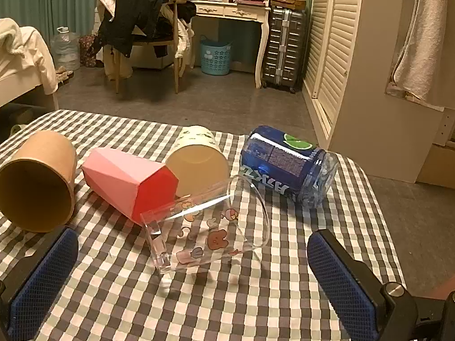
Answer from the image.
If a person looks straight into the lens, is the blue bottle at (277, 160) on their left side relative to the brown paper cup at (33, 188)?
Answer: Yes.
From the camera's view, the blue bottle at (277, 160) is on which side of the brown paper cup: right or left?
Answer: Right.
